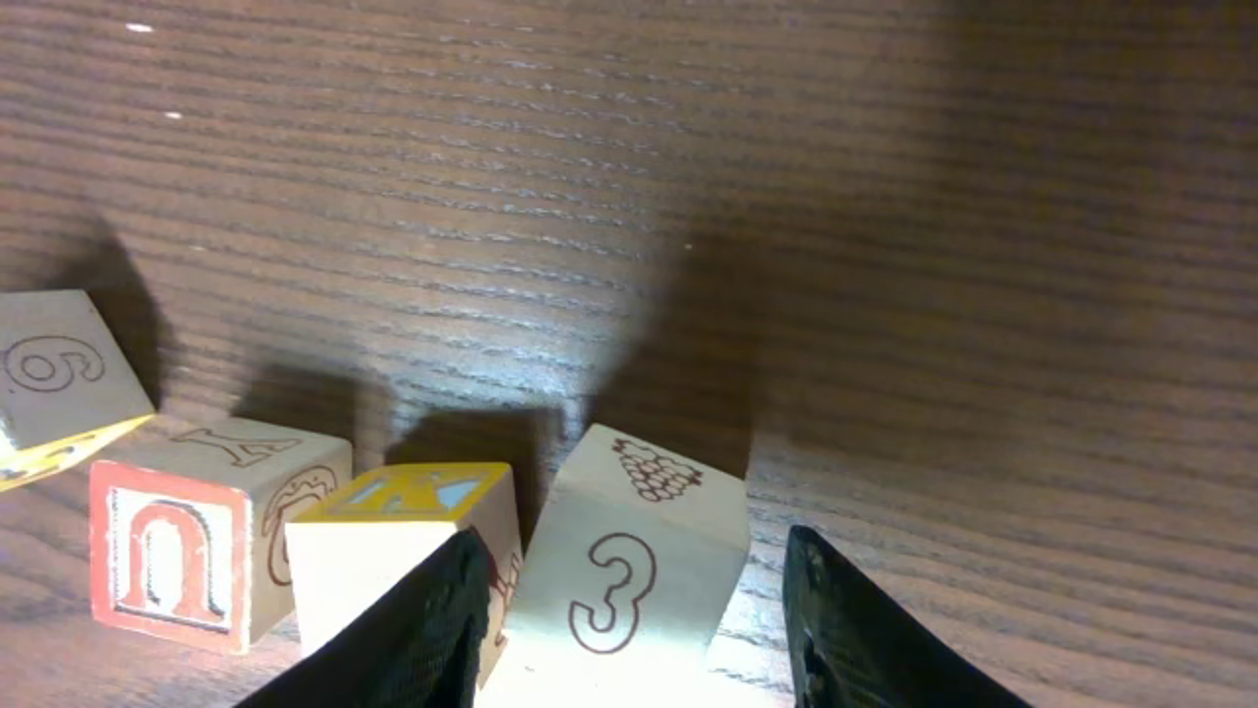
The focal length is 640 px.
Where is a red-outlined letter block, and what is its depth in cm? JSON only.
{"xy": [203, 492], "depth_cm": 10.3}
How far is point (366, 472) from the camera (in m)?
0.124
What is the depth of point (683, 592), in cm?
9.2
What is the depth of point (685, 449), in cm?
12.0
